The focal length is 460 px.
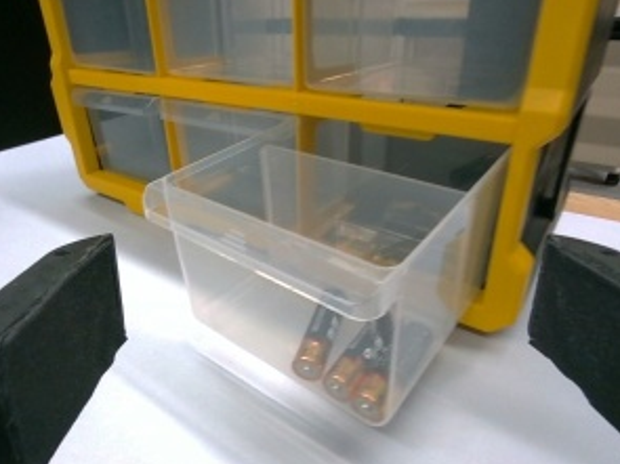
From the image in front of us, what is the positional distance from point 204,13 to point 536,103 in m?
0.20

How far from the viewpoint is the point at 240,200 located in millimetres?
238

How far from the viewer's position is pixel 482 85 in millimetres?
206

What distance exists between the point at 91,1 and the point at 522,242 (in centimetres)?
34.1

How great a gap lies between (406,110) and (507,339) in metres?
0.13

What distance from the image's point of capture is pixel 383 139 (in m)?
0.26

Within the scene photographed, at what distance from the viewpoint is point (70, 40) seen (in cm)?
36.9

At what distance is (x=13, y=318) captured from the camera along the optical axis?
0.06m

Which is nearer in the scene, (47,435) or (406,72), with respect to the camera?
(47,435)

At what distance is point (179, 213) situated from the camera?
0.18 meters

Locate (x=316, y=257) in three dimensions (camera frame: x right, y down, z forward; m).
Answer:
(0.002, 0.008, 0.143)

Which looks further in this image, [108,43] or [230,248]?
[108,43]

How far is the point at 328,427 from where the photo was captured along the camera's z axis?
0.656 feet

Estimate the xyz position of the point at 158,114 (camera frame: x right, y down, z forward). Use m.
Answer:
(-0.112, -0.087, 0.330)

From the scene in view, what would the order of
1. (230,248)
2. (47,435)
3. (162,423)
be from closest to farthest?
(47,435) < (230,248) < (162,423)

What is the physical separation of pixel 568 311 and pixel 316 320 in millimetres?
106

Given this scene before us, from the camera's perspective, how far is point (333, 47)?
0.786 ft

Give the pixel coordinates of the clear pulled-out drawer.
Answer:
(320, 273)

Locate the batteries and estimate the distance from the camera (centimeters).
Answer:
(341, 370), 17.5 centimeters
